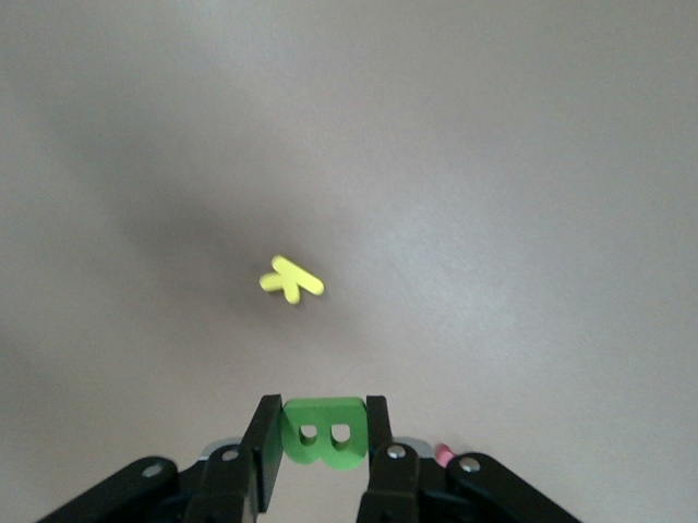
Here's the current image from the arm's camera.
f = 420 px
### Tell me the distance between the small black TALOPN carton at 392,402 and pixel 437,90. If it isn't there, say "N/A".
N/A

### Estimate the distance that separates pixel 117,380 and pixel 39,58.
roughly 8 inches

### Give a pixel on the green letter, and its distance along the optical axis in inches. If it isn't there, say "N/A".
321,432, 6 inches

